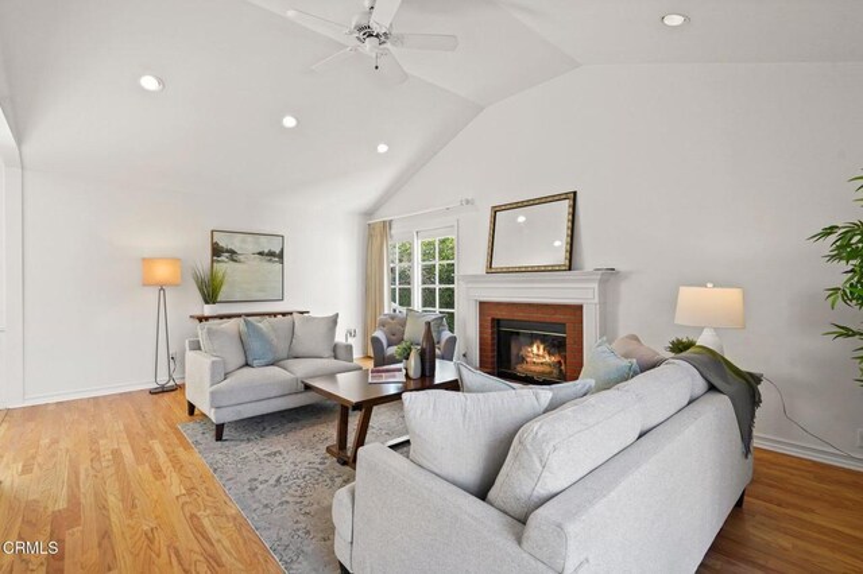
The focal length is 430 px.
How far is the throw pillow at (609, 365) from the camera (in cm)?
203.3
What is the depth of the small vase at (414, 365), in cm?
331.2
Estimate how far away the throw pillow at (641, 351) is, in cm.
235.4
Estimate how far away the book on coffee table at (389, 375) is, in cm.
334.8
